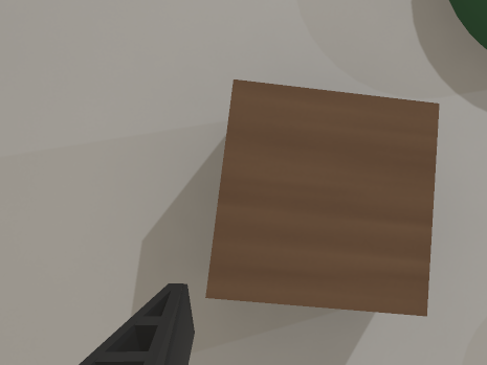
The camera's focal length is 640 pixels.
Query: find the forward offset of the block from the fingertips along the approach axis
Result: 1.2 cm.
Query: Can you confirm the jaws are lined up with the block to within 0.81 cm?
A: Yes
B: No
Result: B
